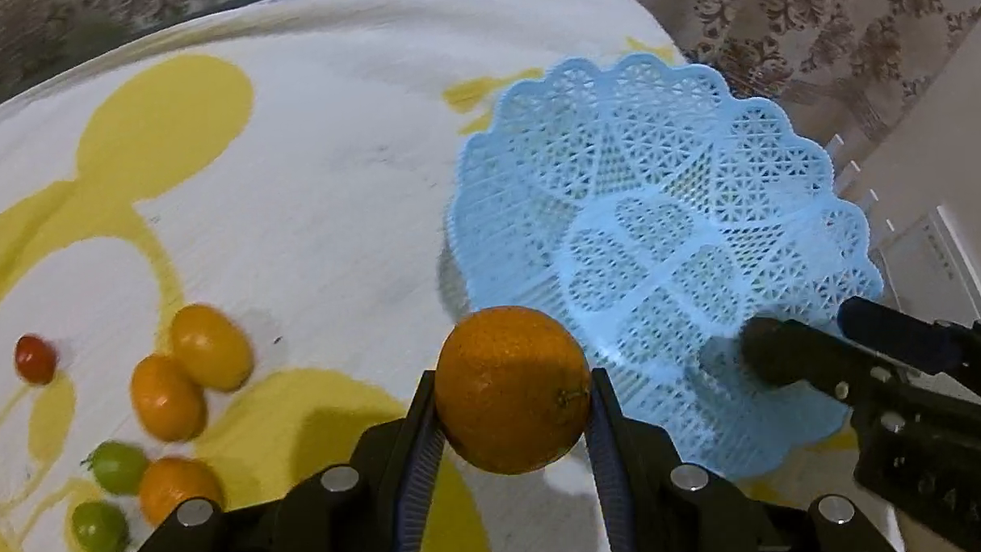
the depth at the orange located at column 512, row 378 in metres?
0.100 meters
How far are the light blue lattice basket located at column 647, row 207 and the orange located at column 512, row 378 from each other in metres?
0.192 meters
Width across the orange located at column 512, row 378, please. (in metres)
0.034 meters
